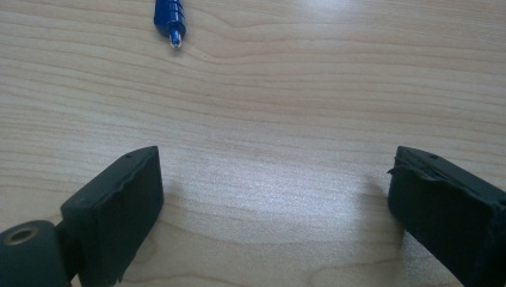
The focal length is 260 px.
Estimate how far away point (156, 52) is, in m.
0.137
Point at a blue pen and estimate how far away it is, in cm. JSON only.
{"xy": [170, 17], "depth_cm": 13.5}
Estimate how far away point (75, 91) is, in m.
0.125
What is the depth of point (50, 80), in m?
0.129
